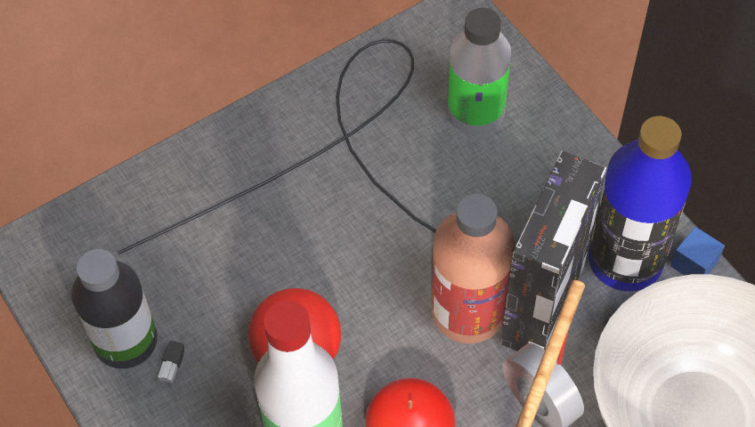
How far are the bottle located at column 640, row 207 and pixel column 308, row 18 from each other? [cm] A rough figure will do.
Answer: 145 centimeters
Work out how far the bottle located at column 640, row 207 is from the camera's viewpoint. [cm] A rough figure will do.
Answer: 109 centimeters
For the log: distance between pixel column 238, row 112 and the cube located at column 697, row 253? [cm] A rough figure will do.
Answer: 43 centimeters
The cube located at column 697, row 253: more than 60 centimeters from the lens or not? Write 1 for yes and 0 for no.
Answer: 1
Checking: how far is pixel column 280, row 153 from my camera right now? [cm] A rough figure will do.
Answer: 128 centimeters
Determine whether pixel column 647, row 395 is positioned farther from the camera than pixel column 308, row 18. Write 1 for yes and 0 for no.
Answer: 0
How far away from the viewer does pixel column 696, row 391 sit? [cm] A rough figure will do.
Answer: 115 centimeters
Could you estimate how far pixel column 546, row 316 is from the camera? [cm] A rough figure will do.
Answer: 110 centimeters
